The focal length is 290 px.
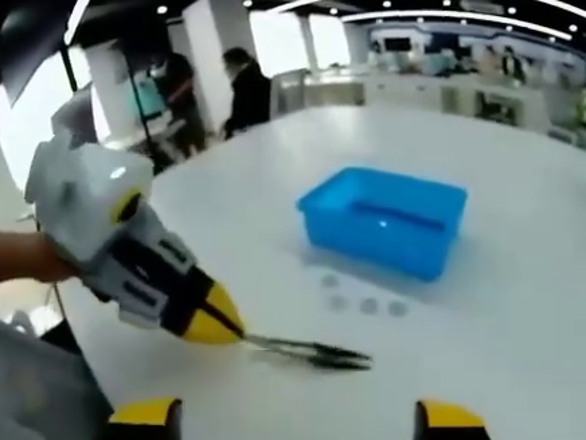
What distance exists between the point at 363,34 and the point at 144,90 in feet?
15.81

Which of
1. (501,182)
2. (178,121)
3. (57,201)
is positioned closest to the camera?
(57,201)

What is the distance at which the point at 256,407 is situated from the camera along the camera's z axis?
17.9 centimetres

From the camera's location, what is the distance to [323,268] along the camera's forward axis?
302mm

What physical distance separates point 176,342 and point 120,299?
0.10 meters

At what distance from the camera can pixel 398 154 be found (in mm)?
564

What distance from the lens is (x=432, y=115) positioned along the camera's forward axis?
0.87 meters

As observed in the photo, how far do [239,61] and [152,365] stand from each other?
187.3 centimetres

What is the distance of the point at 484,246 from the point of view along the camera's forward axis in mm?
281

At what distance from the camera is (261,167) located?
2.028ft

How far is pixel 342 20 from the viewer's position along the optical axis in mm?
4593

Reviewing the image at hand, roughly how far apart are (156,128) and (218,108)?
1.95 meters

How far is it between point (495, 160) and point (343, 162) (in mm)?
336

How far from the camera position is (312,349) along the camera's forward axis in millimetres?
215

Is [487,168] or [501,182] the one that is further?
[487,168]

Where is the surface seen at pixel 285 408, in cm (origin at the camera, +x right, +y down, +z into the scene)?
(-0.6, 13.7, 17.5)

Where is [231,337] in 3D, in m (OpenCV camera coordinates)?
(-0.050, 0.093, 0.212)

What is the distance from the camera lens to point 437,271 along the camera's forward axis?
0.801ft

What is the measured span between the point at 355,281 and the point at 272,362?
11.6 centimetres

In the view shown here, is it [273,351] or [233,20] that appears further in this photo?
[233,20]

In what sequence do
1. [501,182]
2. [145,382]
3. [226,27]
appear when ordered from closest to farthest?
[145,382]
[501,182]
[226,27]

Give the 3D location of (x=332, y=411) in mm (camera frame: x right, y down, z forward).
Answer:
(28, 134, 167)

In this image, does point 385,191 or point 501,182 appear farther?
point 501,182
